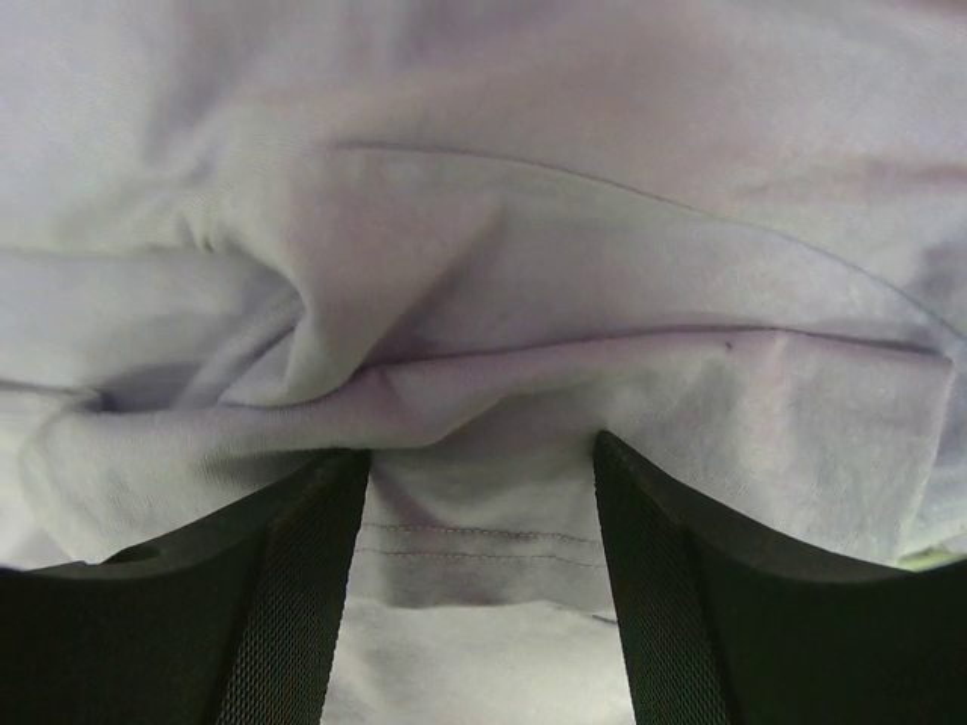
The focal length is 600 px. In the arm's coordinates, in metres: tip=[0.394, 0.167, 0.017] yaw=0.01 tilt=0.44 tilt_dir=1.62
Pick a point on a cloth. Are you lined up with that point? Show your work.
Cloth: at (455, 237)
Going straight down, the gripper lands at: (478, 441)
Error right in the picture ≈ -0.004 m
Error up in the picture ≈ 0.052 m
Picture right, in the arm's axes = (cos(yaw), sin(yaw)) = (cos(0.01), sin(0.01)) = (1.000, 0.010)
Picture up, in the arm's axes = (-sin(yaw), cos(yaw)) = (-0.010, 1.000)
Move = error right × picture right + error up × picture up = -0.004 × (1.000, 0.010) + 0.052 × (-0.010, 1.000) = (-0.005, 0.052) m
New position = tip + move = (0.394, 0.167) + (-0.005, 0.052) = (0.389, 0.219) m
Distance to move = √((-0.005)² + 0.052²) = 0.052 m
Lined up (within 0.02 m)? 0.052 ≥ 0.02, so no
